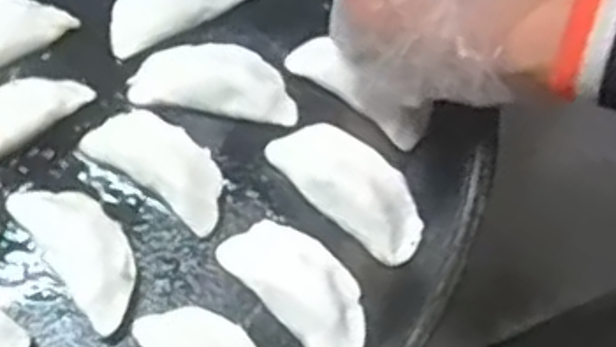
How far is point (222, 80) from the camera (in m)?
0.566
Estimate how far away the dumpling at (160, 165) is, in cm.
55.9
